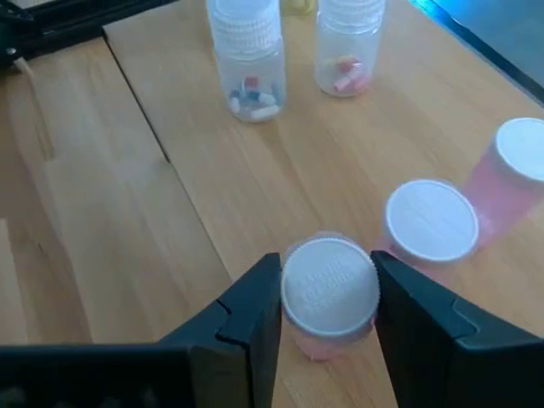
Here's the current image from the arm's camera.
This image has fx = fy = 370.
What distance is the pink bottle near (328, 297) from the camera at?
A. 412 mm B. 150 mm C. 91 mm D. 249 mm
Answer:
C
Given the spot at (41, 329) and the spot at (197, 188), return the one closer to the camera.
A. the spot at (197, 188) B. the spot at (41, 329)
Answer:
A
What's the z-distance of the spot at (67, 50) from the camera?
A. 874 mm B. 2888 mm C. 481 mm D. 1589 mm
Answer:
C
Not the pixel distance, the real one: how far is the pink bottle near (328, 297) from the spot at (67, 50)?
A. 525 mm B. 351 mm
Answer:
A
what depth is the spot at (414, 75) at
A. 318 mm B. 221 mm
Answer:
B
How far into the scene is the spot at (389, 213), counting from the camera?
A. 55 mm B. 103 mm
Answer:
B
I need to know which of the spot at (347, 163) and the spot at (441, 390) is farther from the camera.
A. the spot at (441, 390) B. the spot at (347, 163)
Answer:
B
